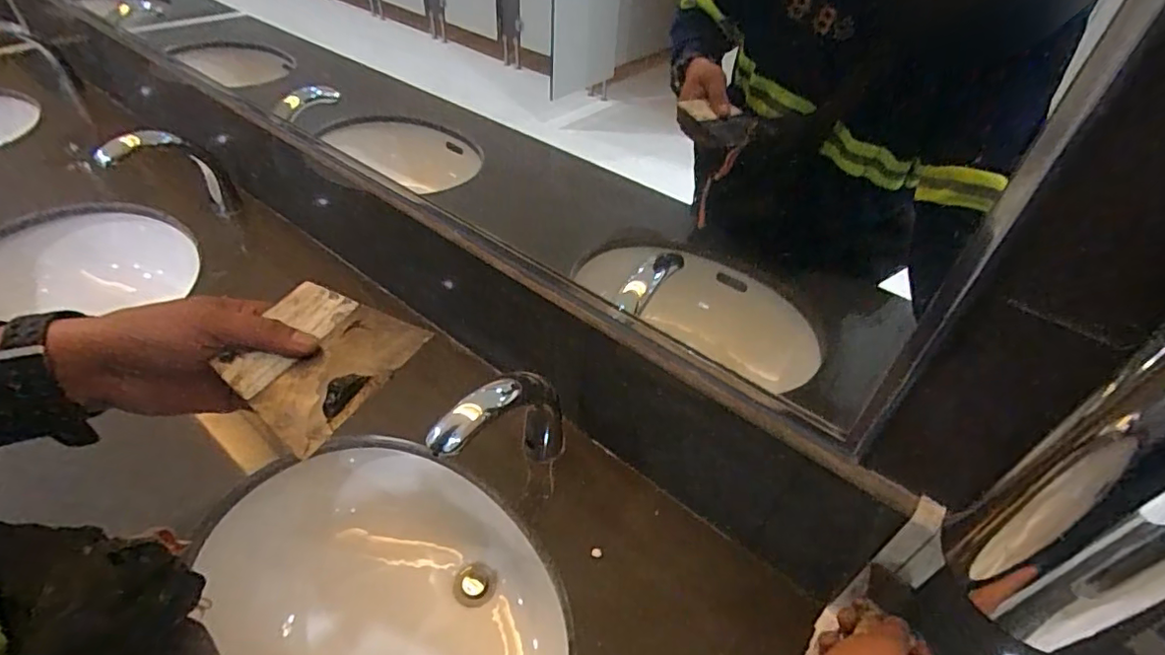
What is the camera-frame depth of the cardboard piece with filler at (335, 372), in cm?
36.1
